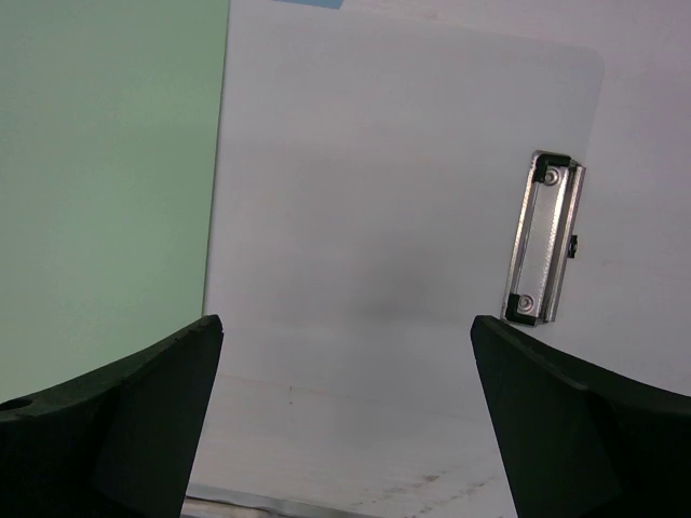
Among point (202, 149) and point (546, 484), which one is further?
point (202, 149)

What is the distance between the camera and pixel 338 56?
0.778ft

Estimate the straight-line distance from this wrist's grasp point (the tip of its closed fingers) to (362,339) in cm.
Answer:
10.3

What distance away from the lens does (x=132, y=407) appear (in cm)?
8.9

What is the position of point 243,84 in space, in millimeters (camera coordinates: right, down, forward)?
(-61, -101, 240)

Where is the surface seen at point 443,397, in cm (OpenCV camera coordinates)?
(5.4, 8.0, 24.9)

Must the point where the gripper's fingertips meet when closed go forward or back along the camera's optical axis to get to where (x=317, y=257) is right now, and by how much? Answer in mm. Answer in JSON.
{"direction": "forward", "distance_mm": 97}

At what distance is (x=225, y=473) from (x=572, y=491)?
0.23 meters

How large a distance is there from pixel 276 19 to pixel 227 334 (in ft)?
0.60

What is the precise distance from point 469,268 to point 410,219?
4.3 centimetres

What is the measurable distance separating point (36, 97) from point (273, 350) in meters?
0.20

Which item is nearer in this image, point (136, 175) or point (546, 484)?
point (546, 484)

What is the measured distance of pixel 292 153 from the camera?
0.794 ft

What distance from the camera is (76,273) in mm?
253

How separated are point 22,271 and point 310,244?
0.580 feet

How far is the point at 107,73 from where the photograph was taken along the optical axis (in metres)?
0.24

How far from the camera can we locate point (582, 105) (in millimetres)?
233

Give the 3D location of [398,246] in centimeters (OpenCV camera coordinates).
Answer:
(2.7, -0.9, 24.3)

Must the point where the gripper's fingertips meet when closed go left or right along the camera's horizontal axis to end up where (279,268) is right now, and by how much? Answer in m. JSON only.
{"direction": "left", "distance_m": 0.040}

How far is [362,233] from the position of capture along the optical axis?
244 millimetres

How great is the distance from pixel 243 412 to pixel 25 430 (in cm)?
20.7

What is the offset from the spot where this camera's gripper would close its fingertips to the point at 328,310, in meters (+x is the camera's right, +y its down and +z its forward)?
(-0.011, 0.005, 0.099)

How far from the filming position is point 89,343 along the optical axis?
256 mm

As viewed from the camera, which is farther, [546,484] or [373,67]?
[373,67]

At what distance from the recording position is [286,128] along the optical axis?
9.50 inches
